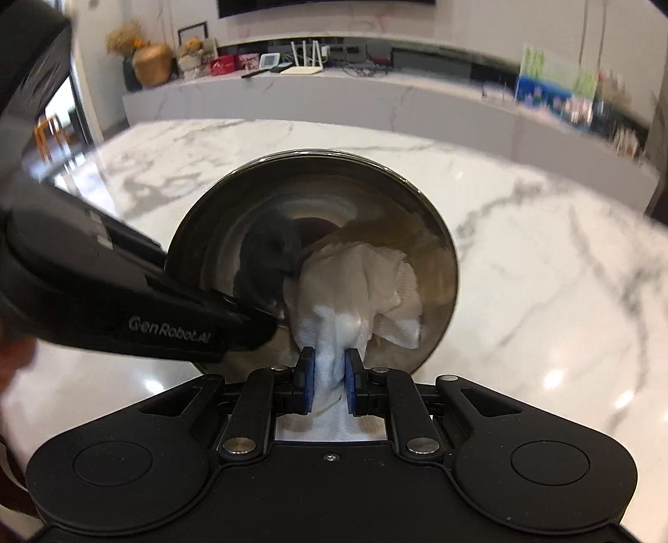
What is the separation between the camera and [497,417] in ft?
0.203

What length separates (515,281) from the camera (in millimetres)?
246

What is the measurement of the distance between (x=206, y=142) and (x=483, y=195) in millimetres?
441

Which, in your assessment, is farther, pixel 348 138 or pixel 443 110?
pixel 443 110

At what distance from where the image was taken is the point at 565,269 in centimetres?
25.4

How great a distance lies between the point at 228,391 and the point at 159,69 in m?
2.430

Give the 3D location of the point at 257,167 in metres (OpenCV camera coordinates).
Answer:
(-0.027, -0.041, 0.105)

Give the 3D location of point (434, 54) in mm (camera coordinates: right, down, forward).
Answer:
(504, -1115, 1183)

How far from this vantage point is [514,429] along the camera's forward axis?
5.6cm

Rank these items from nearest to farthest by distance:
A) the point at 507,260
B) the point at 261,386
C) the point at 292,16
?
the point at 261,386 → the point at 507,260 → the point at 292,16

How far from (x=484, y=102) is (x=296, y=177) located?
51.07 inches

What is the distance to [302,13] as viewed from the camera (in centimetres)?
120.0

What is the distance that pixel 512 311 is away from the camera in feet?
0.735

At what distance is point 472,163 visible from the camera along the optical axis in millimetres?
393

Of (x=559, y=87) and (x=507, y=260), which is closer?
(x=507, y=260)

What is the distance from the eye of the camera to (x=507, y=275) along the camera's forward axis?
0.251 metres

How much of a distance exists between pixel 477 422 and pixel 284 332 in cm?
11.5
